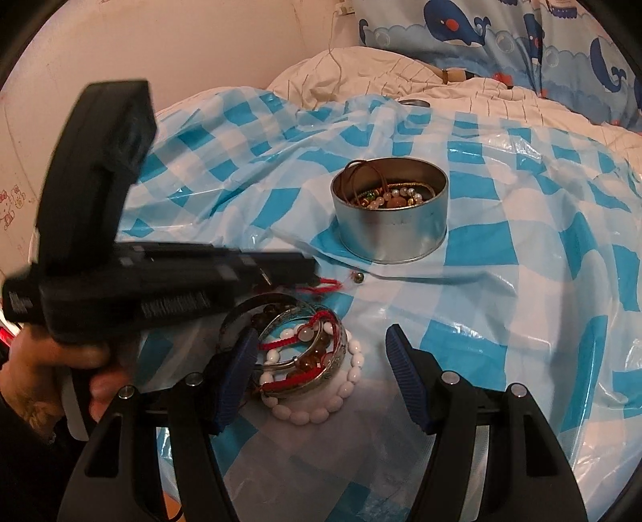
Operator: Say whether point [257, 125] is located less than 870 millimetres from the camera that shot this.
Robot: yes
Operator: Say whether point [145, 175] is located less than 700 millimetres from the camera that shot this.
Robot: yes
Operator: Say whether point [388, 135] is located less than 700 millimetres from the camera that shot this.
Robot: yes
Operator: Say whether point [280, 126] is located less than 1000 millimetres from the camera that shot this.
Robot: yes
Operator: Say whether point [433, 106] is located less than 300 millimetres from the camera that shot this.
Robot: no
